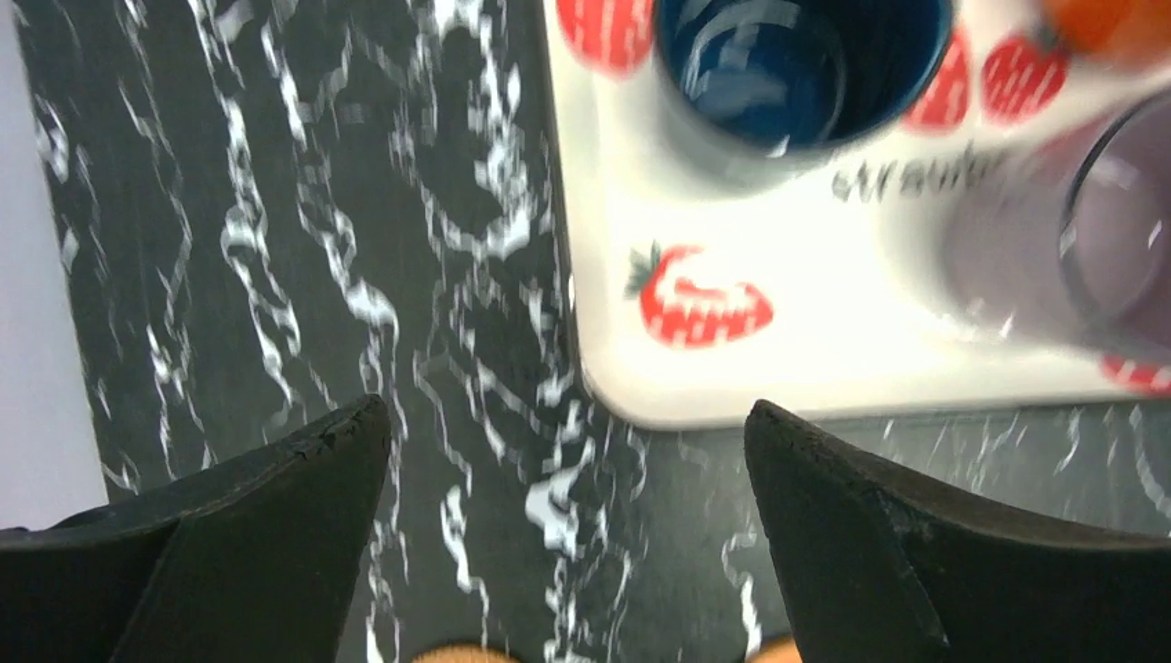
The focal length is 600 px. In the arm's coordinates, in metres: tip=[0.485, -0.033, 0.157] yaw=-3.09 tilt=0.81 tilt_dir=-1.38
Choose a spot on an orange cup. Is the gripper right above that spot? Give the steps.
Orange cup: pixel (1116, 31)
Spot straight below the gripper: (607, 356)
Offset right in the image ≈ 0.193 m
Offset up in the image ≈ 0.128 m
Image right, in the arm's axes = (cos(yaw), sin(yaw)) = (cos(-3.09), sin(-3.09)) = (-0.999, -0.052)
Image up, in the arm's axes = (-sin(yaw), cos(yaw)) = (0.052, -0.999)
Move = offset right × image right + offset up × image up = 0.193 × (-0.999, -0.052) + 0.128 × (0.052, -0.999) = (-0.186, -0.138) m
Goal = tip + move = (0.485, -0.033) + (-0.186, -0.138) = (0.299, -0.171) m
Distance to move = √((-0.186)² + (-0.138)²) = 0.232 m
Lined up (within 0.02 m)? 0.232 ≥ 0.02, so no
